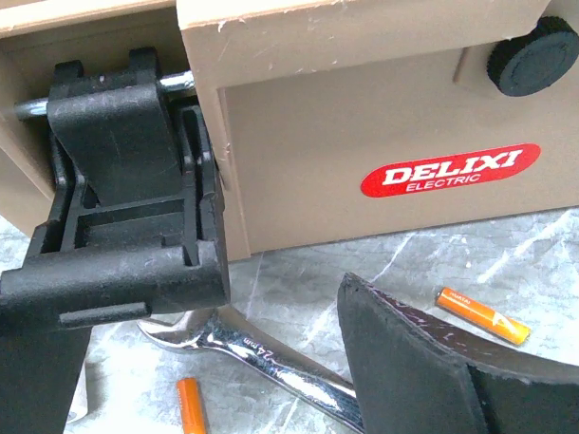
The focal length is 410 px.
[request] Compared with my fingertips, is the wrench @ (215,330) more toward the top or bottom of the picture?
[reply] Bottom.
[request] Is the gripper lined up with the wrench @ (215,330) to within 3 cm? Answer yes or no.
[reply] No.
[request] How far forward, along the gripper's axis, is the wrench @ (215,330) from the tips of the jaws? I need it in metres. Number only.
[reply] 0.018
